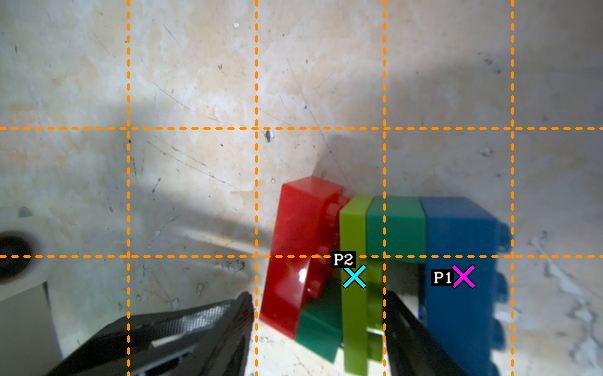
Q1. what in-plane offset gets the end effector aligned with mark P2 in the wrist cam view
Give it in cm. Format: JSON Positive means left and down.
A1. {"left_cm": -1.6, "down_cm": -2.3}

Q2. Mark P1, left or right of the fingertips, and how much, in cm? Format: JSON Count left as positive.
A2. {"left_cm": -4.6}

